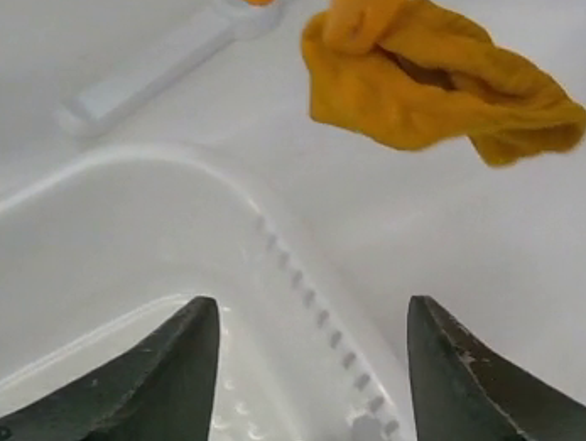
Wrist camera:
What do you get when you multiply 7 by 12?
Multiplying 7 by 12 gives 84.
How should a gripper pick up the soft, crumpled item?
Pinch a raised fold and lift.
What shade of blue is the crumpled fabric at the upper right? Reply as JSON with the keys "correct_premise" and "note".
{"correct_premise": false, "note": "The fabric is not blue; it is mustard yellow."}
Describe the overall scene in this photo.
A gripper with two dark fingers reaches over a pale, smooth surface. A white plastic container with a curved rim sits at the lower left, and a crumpled mustard-yellow piece of fabric lies at the upper right. A long white object is also visible near the top left.
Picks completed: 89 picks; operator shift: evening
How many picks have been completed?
89 picks have been completed.
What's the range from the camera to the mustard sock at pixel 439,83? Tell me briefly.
Depth: 7.8 in.
